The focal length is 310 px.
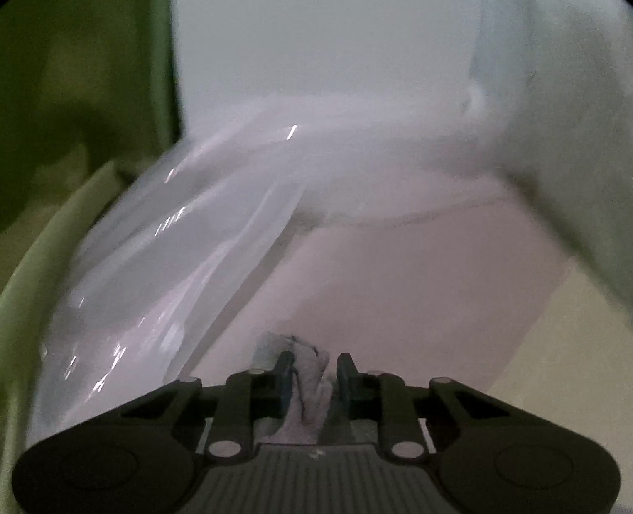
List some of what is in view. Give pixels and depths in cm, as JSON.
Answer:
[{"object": "white wall", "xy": [317, 38], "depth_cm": 23.1}, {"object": "pink pillow", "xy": [400, 283], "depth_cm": 24.4}]

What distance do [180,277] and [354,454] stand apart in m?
0.184

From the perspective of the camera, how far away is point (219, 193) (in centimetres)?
21.9

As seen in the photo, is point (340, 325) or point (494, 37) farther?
point (494, 37)

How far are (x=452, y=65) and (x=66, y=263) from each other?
46.0 cm

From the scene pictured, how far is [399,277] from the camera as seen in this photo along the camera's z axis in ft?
0.814

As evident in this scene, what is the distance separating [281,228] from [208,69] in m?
0.148

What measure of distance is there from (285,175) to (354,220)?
0.079 metres

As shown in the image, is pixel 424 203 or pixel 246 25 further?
pixel 424 203

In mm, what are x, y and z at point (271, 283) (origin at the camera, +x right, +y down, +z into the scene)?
(-34, 20, 233)

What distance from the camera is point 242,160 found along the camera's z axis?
23.0 cm

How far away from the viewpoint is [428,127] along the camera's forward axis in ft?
1.004

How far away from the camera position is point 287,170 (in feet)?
0.807

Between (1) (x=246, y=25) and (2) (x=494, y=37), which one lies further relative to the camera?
(2) (x=494, y=37)

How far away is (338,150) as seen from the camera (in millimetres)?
272

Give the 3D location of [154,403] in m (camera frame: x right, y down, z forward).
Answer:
(-0.047, 0.041, 0.072)

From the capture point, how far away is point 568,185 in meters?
0.274

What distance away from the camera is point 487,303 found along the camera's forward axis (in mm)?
236
